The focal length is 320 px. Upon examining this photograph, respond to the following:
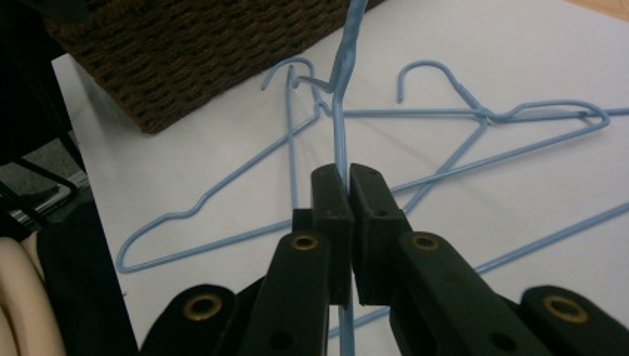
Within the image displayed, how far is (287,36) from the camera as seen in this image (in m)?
0.344

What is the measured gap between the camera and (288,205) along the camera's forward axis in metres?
0.263

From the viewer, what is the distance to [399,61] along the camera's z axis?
329 mm

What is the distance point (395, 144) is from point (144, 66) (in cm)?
23.3

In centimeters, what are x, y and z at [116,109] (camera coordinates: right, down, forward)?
(-22.6, -7.9, 36.8)

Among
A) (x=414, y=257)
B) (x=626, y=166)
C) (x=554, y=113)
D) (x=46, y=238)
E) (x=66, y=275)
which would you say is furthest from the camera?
(x=46, y=238)

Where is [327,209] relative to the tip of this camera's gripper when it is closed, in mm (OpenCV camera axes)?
(-5, 2, -31)

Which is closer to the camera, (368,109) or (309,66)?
(368,109)

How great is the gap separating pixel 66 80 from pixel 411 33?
43.3 cm

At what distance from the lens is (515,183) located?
0.238m

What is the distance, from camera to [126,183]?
12.05 inches

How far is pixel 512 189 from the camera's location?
23.6 cm

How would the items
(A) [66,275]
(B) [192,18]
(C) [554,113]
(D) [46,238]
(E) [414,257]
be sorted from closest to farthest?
(E) [414,257]
(C) [554,113]
(B) [192,18]
(A) [66,275]
(D) [46,238]

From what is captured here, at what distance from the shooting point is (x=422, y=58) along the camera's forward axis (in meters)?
0.325

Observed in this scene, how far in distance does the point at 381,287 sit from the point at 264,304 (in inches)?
1.40

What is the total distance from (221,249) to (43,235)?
0.250 metres

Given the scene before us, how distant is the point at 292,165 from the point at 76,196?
129.4 cm

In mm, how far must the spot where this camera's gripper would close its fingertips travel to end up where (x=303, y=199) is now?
152

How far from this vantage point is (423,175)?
0.837ft

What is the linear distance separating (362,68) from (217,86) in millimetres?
153

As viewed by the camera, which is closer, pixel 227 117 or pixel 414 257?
pixel 414 257

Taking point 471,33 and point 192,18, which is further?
point 471,33

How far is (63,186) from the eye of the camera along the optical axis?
1.210 meters

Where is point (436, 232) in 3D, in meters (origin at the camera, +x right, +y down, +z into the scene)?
(0.088, 0.039, 0.229)

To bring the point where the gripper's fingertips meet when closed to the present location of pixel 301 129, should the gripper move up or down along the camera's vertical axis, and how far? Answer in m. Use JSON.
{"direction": "up", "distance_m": 0.051}

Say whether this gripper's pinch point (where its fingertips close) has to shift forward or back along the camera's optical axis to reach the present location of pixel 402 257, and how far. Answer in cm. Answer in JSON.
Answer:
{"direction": "back", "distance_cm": 4.3}

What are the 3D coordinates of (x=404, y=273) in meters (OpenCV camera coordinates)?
(0.019, 0.020, 0.067)
